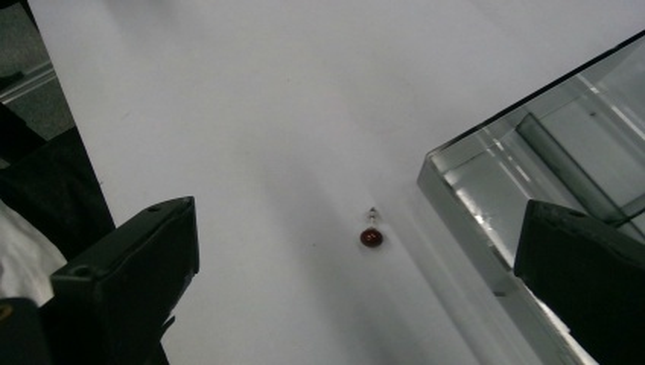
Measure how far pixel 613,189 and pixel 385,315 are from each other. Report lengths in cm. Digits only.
12.9
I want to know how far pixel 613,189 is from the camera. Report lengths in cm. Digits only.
16.3
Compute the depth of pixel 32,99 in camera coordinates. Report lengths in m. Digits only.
1.094
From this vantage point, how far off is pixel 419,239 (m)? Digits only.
0.167
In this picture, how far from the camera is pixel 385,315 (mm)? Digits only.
158
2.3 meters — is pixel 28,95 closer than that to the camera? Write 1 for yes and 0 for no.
1
